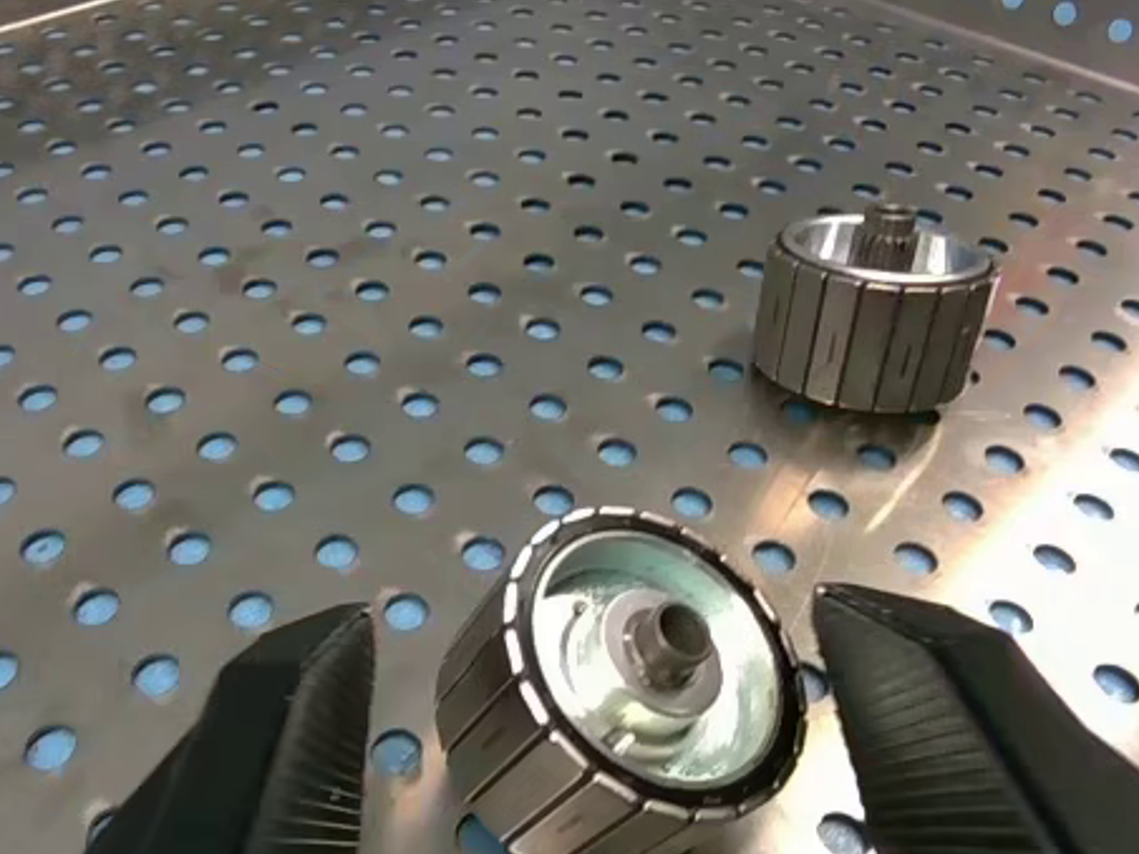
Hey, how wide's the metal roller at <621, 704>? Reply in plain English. The real-world width of the metal roller at <621, 704> is close to 45 millimetres.
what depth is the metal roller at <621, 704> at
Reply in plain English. From the viewpoint of this photo, the metal roller at <621, 704> is 112 millimetres away.
